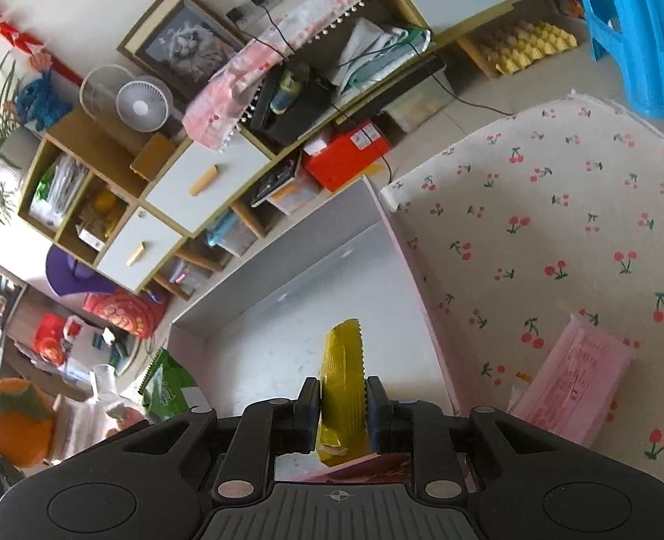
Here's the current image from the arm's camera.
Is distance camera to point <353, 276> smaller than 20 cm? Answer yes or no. No
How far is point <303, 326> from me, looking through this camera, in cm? 28.2
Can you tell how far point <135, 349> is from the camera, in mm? 1458
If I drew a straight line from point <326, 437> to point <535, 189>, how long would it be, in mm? 204
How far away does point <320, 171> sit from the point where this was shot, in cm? 97.2
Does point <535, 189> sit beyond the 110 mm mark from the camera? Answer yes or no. Yes
